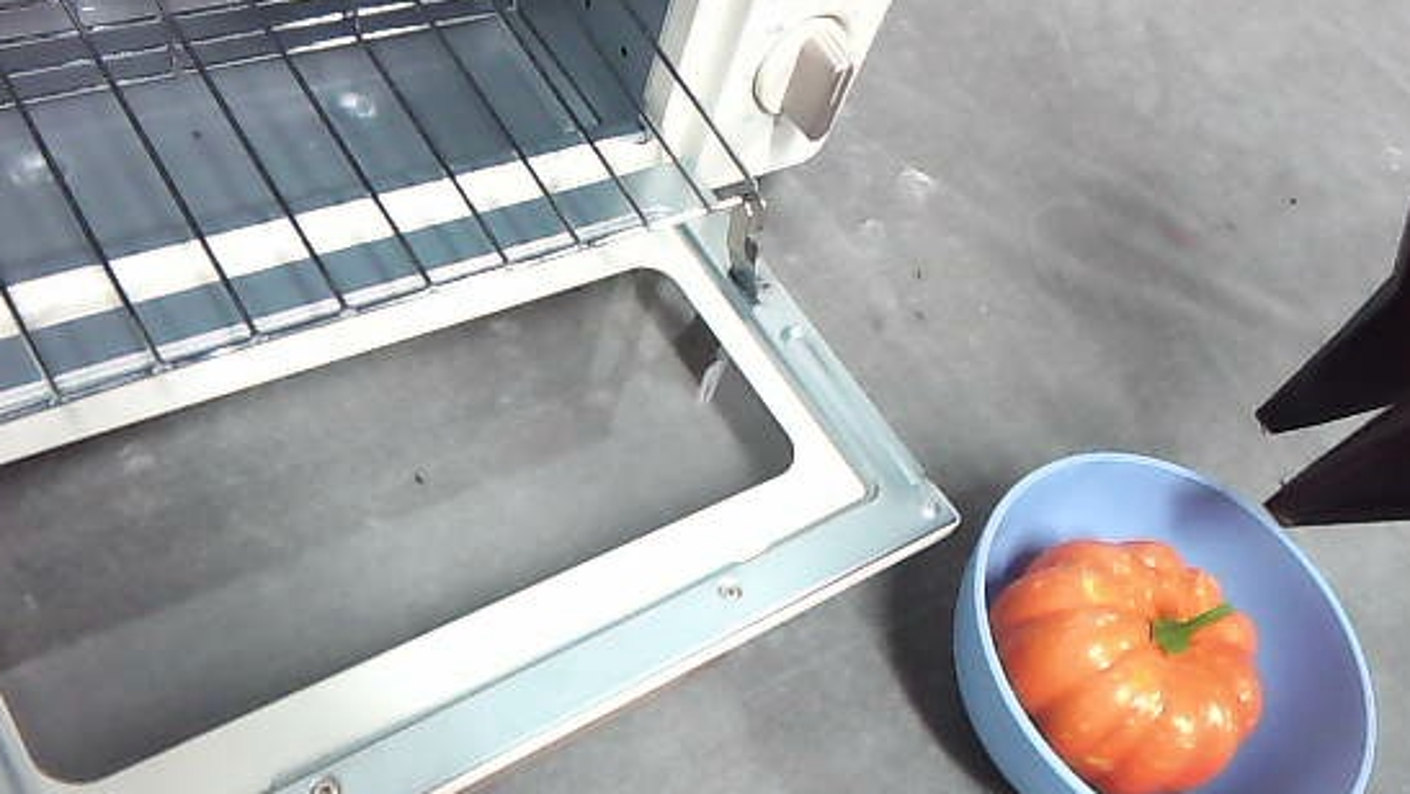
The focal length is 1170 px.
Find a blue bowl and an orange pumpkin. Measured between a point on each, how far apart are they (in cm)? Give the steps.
Blue bowl: at (1295, 784), depth ≈ 36.4 cm
Orange pumpkin: at (1127, 656), depth ≈ 34.4 cm
Offset in the image plane ≈ 7.2 cm
Depth offset = 36.4 − 34.4 = 2.0 cm
Total distance = √(offset in the image plane² + depth offset²) = √(7.2² + 2.0²) = 7.5 cm
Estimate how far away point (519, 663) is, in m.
0.303
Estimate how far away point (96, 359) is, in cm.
32.1
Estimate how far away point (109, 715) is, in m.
0.308
